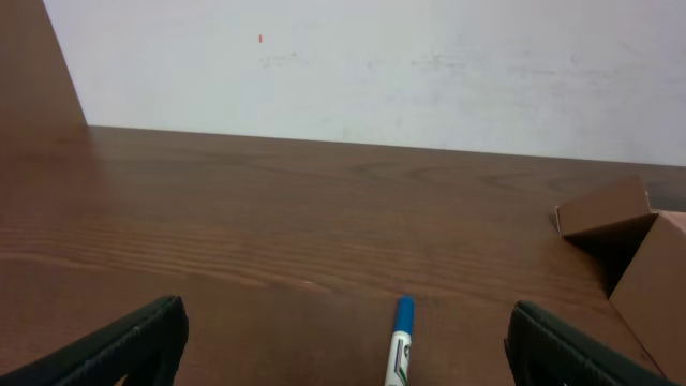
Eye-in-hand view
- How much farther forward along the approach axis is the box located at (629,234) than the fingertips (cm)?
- 20.7 cm
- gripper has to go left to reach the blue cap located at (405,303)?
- no
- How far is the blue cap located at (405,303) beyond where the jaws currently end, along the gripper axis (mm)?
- 162 mm
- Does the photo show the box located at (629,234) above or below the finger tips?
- above
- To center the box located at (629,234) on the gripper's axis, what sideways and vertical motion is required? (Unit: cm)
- right 27.0 cm, down 10.6 cm
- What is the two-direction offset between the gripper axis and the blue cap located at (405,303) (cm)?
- right 5.3 cm, down 14.9 cm
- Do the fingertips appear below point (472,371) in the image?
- no
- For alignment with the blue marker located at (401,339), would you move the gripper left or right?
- right
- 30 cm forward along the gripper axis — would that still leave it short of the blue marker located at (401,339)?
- no
